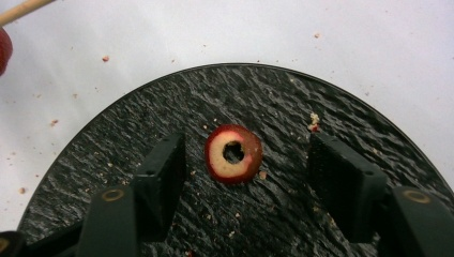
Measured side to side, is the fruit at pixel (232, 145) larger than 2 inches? no
